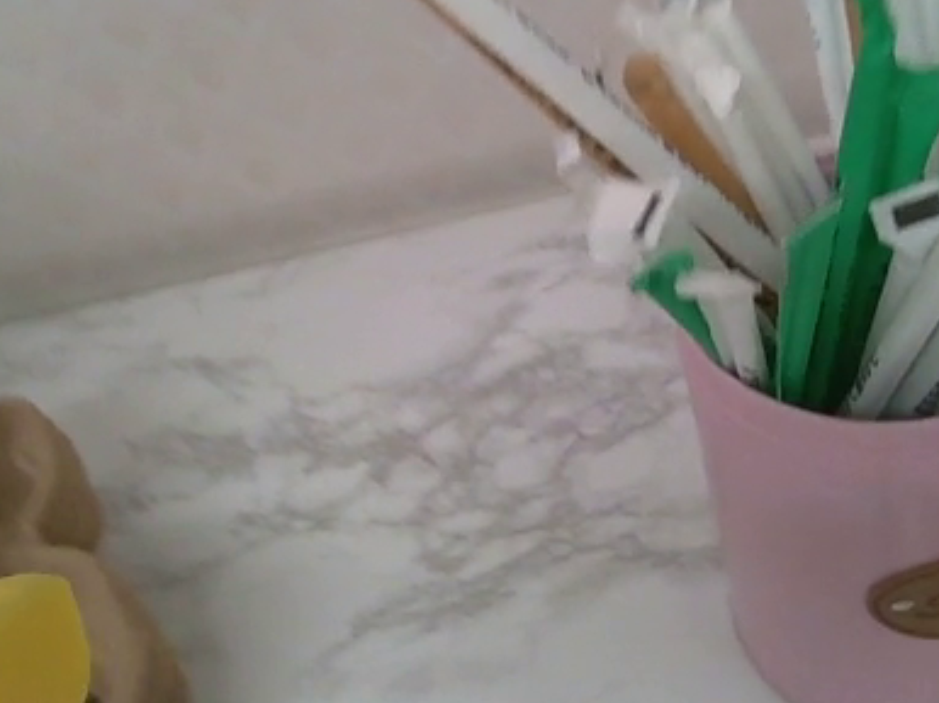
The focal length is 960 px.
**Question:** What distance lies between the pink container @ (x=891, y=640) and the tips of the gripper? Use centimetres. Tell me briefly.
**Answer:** 20.4 centimetres.

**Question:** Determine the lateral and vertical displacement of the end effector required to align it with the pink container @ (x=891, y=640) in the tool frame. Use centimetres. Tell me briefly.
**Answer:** Shift 9.3 centimetres right and 13.2 centimetres down.

